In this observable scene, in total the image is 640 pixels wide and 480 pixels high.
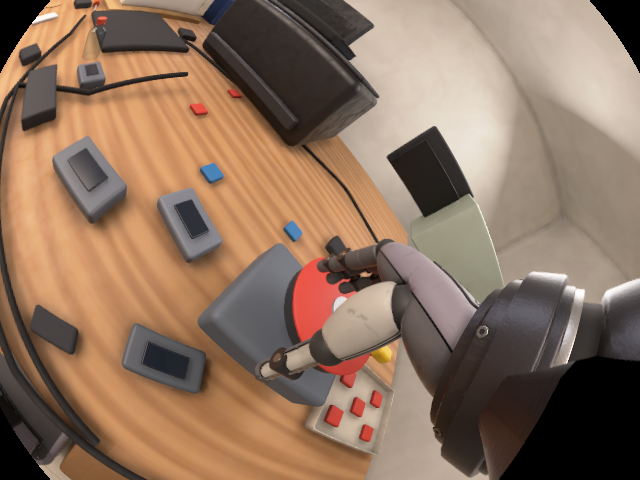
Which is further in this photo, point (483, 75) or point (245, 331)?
point (483, 75)

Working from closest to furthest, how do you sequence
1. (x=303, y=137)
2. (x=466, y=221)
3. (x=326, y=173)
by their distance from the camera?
(x=303, y=137) < (x=326, y=173) < (x=466, y=221)

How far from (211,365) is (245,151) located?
536mm

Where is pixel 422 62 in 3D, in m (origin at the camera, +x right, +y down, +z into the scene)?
(1.043, -1.806, 1.515)

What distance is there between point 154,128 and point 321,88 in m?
0.50

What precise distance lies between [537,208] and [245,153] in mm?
3062

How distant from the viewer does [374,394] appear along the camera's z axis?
0.49m

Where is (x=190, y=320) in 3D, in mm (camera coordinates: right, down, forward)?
(-207, 128, 288)

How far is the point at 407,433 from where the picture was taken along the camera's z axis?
1196 mm

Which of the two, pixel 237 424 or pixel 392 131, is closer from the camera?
pixel 237 424

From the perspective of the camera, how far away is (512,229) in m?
1.94

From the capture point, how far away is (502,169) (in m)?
1.71

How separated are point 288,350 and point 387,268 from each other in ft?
0.21

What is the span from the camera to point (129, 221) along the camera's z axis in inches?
10.41

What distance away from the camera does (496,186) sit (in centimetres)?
182.8

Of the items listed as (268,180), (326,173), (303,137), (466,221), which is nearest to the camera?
(268,180)

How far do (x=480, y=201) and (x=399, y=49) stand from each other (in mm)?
1888

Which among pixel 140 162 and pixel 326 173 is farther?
pixel 326 173

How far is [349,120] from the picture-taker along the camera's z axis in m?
0.92

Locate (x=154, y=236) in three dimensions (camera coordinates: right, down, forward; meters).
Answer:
(-0.280, -0.006, 0.294)

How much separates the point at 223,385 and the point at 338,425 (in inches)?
10.99

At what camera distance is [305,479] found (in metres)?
0.25

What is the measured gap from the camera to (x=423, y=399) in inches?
55.40
